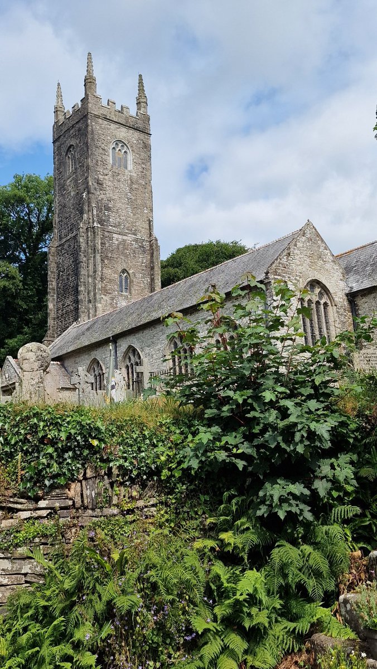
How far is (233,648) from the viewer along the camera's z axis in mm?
5590

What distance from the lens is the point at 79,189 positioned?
3578cm

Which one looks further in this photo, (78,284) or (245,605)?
(78,284)

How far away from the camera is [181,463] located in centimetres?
736

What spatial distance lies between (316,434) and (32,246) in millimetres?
42710

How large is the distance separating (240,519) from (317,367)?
7.05ft

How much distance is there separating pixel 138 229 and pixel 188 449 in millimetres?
30420

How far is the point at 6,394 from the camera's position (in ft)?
68.9

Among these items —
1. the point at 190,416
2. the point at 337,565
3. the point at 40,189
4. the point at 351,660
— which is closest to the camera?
the point at 351,660

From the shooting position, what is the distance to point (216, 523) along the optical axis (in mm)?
7074

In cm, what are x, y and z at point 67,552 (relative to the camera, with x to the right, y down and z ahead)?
(-137, 247, 639)

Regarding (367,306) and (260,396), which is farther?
(367,306)

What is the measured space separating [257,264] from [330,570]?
13.1 meters

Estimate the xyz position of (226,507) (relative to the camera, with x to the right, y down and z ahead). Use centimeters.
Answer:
(47, 217, 705)

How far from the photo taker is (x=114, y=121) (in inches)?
1446

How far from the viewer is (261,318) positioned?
7.18 metres

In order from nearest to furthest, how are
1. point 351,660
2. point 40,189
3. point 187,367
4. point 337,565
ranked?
1. point 351,660
2. point 337,565
3. point 187,367
4. point 40,189

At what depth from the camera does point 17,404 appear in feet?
22.8

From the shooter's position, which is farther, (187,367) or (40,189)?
(40,189)

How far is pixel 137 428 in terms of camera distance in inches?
289

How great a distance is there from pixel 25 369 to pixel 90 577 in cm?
506

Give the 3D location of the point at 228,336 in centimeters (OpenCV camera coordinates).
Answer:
(130, 6, 1811)

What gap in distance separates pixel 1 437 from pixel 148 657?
2.85 metres
